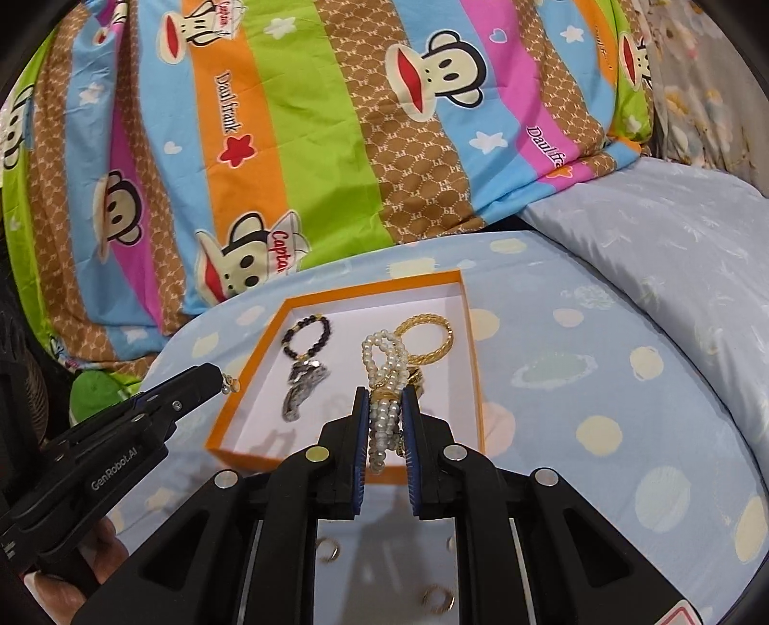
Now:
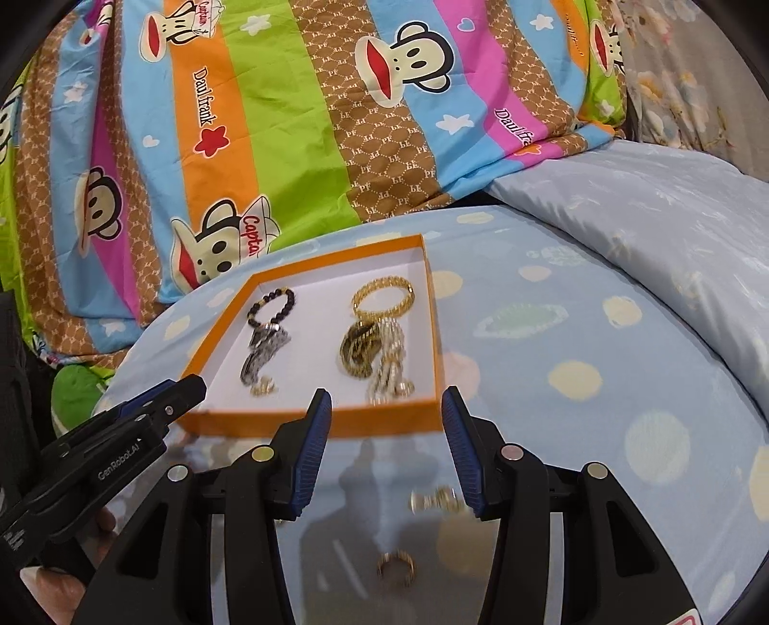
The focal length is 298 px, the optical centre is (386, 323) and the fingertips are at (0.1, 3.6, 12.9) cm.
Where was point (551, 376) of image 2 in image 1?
[578, 431]
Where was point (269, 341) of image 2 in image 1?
[309, 377]
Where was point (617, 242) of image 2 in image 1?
[647, 289]
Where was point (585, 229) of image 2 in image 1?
[616, 271]
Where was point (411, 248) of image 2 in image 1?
[449, 283]
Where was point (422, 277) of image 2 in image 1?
[460, 314]
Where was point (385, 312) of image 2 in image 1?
[426, 355]
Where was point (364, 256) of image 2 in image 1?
[401, 288]
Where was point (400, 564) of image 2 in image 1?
[440, 594]
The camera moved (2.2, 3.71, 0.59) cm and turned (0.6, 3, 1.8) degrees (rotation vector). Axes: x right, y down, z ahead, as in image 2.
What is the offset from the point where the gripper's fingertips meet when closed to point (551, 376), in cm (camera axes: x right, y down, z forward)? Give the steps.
Match in image 1: (578, 431)
Lens distortion: too large to triangulate
Estimated depth ≈ 16.0 cm
Right of the camera ≈ 10.1 cm
Down from the camera ≈ 3.2 cm
Offset = (right, down, depth) - fingertips = (10.1, 3.2, 16.0) - (0.1, 3.6, 12.9) = (10.0, -0.4, 3.1) cm
Between the fingers? no
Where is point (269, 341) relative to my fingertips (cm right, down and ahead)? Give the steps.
Match in image 1: (309, 377)
Lens distortion: small
Corrected for the turn = (309, 377) rotated by (-0.6, -3, -1.8) degrees = (294, 384)
Shift in y = 384 - 341 = 43 px
Pixels from centre = 384 - 323 = 61 px
Depth = (focal length × move down - pixels from centre × move ahead) / shift = (298 × 3.71 - 61 × 0.59) / 43 = (1105.58 - 35.99) / 43 = 1069.59 / 43 = 24.9 cm
Right of the camera ≈ -10.4 cm
Down from the camera ≈ 1.6 cm
Offset = (right, down, depth) - fingertips = (-10.4, 1.6, 24.9) - (0.1, 3.6, 12.9) = (-10.5, -2.0, 12.0) cm
Between the fingers? no
